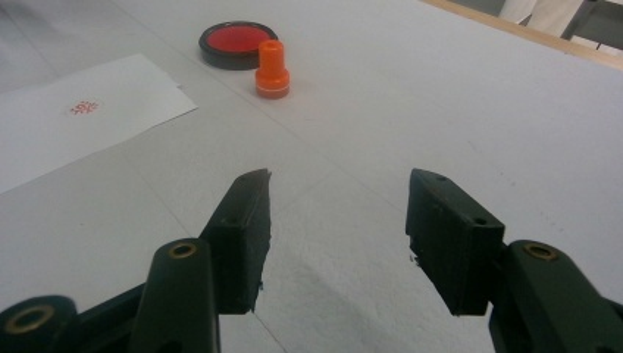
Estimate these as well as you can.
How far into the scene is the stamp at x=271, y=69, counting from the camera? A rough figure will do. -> around 23 centimetres
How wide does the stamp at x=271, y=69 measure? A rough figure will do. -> around 2 centimetres
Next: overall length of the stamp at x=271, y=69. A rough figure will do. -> around 4 centimetres
